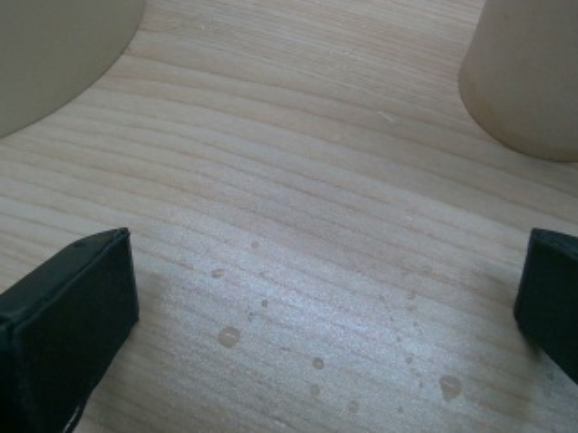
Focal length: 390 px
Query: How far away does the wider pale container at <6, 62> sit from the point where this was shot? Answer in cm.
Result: 11 cm
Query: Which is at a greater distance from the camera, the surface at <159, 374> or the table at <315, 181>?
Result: The table at <315, 181>
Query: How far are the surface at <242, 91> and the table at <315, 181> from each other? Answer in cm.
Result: 4 cm
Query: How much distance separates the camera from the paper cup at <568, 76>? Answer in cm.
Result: 9 cm
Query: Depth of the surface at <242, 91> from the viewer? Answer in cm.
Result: 13 cm
